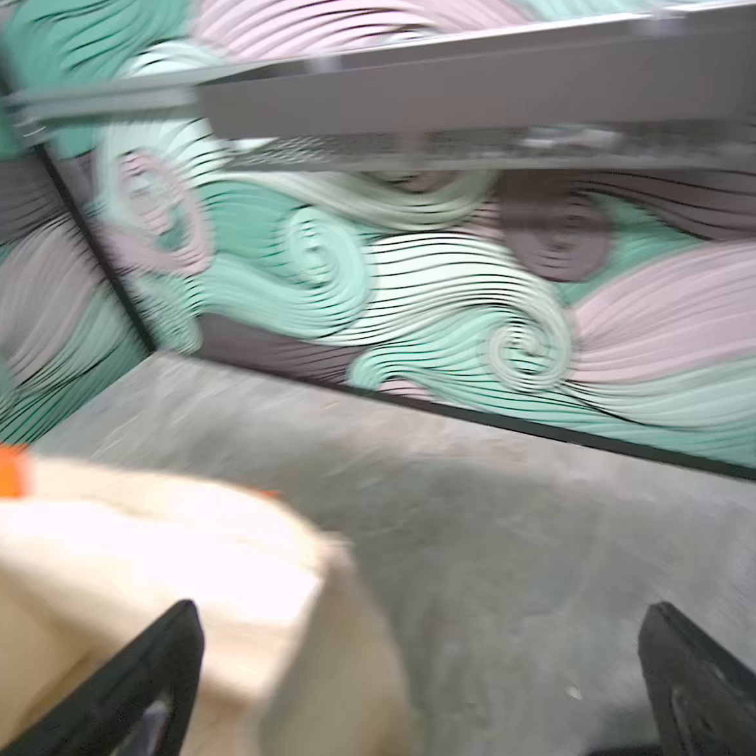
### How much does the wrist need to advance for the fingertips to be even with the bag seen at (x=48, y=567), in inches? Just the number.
4.6

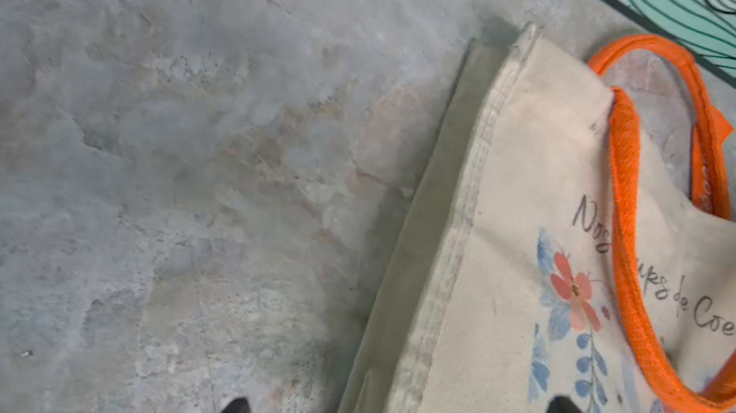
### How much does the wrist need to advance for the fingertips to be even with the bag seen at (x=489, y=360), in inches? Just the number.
3.0

